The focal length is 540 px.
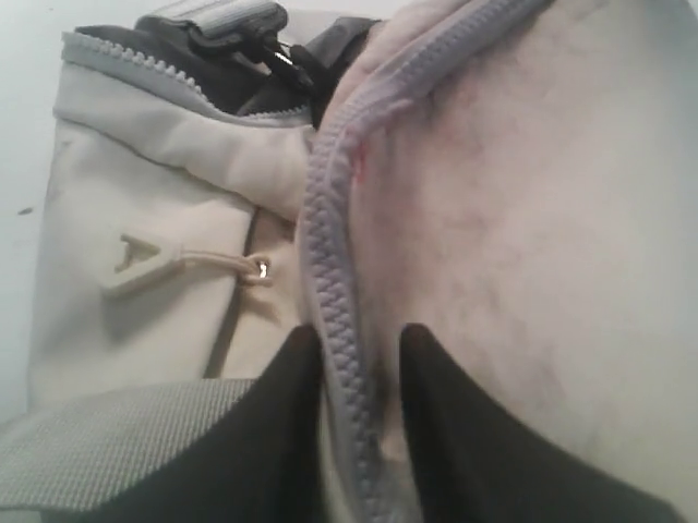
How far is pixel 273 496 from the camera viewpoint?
6.6 centimetres

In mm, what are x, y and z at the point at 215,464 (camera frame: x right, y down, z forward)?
(-17, 29, 70)

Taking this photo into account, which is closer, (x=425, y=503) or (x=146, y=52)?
(x=425, y=503)

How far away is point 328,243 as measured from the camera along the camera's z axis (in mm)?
120

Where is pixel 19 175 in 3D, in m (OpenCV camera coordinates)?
(-0.121, -0.023, 0.200)

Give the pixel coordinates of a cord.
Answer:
[136,262]

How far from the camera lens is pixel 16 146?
0.675 feet

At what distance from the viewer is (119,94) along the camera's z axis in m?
0.182

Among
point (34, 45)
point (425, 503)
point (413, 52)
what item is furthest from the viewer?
point (34, 45)

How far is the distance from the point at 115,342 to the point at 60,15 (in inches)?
6.86

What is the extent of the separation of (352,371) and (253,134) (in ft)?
0.334

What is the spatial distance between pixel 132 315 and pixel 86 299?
15mm

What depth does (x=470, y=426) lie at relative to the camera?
0.253ft

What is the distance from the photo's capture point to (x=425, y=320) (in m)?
0.146

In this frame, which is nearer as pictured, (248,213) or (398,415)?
(398,415)

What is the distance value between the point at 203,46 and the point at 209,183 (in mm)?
47

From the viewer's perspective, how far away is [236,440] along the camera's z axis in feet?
0.250

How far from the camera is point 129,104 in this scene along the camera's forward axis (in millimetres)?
181
